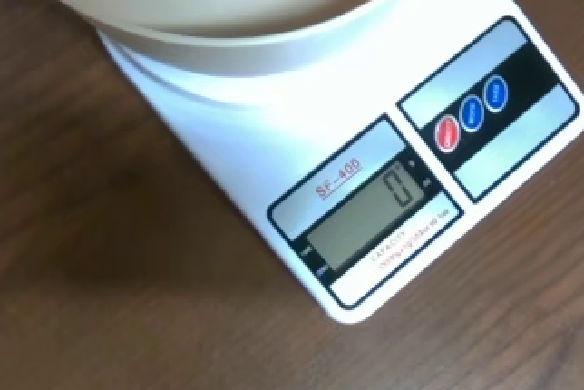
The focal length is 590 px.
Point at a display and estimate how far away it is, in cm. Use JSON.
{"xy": [390, 193], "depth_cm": 25.3}
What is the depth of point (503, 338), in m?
0.269
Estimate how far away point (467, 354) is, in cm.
26.7
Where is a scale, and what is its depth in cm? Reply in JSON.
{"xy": [367, 151], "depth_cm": 25.2}
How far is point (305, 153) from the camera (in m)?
0.248
